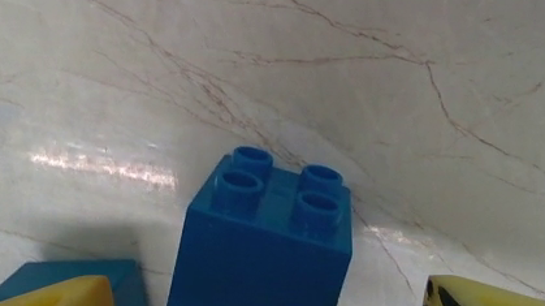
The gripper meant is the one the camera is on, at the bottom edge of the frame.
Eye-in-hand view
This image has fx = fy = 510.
The picture puts the taller brick at a depth of 10 centimeters.
